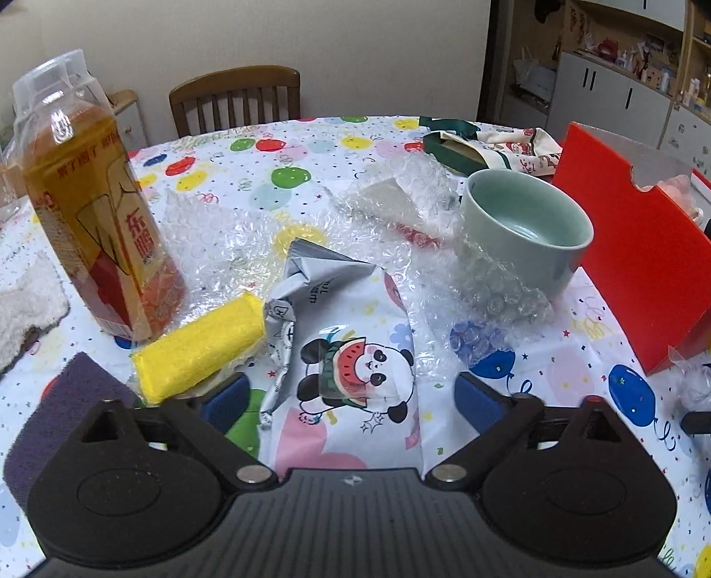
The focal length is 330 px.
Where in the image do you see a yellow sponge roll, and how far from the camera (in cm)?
(200, 347), 16.2 cm

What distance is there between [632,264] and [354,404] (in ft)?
0.728

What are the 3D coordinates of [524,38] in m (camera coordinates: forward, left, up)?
(1.845, -1.417, 2.120)

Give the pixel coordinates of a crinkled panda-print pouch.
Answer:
[350, 355]

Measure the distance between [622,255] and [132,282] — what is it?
0.331 m

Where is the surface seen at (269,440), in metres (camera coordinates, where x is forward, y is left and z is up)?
(0.115, 0.031, -0.054)

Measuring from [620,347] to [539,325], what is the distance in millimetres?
75

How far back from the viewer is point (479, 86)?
3.337 ft

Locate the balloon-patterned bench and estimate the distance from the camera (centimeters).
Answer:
(555, 369), 17.3 centimeters

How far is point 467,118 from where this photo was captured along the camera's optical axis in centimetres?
111.7

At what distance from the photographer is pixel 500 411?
94 mm

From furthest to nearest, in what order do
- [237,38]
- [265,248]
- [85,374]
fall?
[237,38], [265,248], [85,374]

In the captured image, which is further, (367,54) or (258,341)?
(367,54)

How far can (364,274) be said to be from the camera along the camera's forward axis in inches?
6.48

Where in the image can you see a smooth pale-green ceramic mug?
(525, 226)

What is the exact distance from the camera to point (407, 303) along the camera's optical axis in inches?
8.10

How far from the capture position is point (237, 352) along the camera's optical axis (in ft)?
0.549

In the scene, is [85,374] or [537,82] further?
[537,82]

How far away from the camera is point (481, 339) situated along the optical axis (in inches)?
7.37

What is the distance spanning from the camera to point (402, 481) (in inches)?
2.11

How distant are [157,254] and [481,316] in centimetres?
20.5
